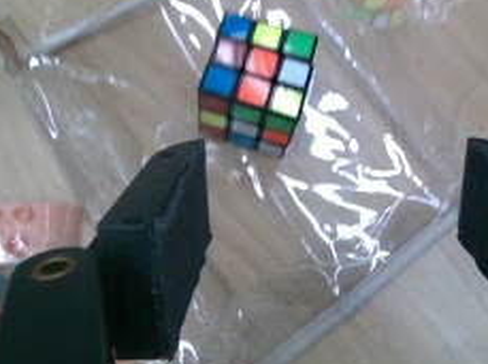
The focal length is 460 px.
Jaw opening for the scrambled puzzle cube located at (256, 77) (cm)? 5.4 centimetres.
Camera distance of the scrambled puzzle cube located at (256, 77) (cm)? 24.7 centimetres.
